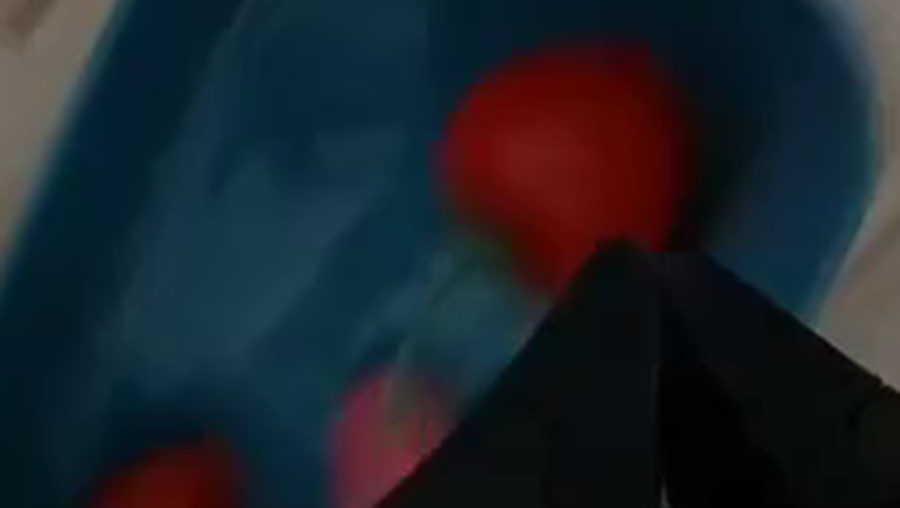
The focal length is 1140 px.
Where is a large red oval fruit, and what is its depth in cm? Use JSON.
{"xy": [565, 155], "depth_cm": 17.1}
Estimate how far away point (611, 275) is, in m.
0.098
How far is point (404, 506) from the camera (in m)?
0.060
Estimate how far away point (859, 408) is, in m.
0.071
